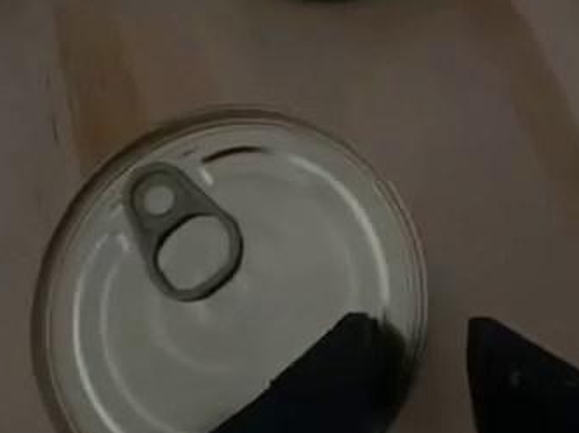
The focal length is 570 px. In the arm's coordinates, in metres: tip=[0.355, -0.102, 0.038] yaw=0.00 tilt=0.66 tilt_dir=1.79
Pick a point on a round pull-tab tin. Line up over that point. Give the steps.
Round pull-tab tin: pixel (233, 280)
Spot straight below the gripper: (439, 364)
Offset right in the picture ≈ -0.042 m
Offset up in the picture ≈ 0.015 m
Picture right, in the arm's axes = (cos(yaw), sin(yaw)) = (cos(0.00), sin(0.00)) = (1.000, 0.000)
Picture up, in the arm's axes = (-sin(yaw), cos(yaw)) = (0.000, 1.000)
Move = offset right * picture right + offset up * picture up = -0.042 * (1.000, 0.000) + 0.015 * (0.000, 1.000) = (-0.042, 0.015) m
Target = tip + move = (0.355, -0.102) + (-0.042, 0.015) = (0.313, -0.087) m
Length of the move = sqrt((-0.042)^2 + 0.015^2) = 0.045 m
Lined up already (within 0.02 m)? 0.045 >= 0.02, so no
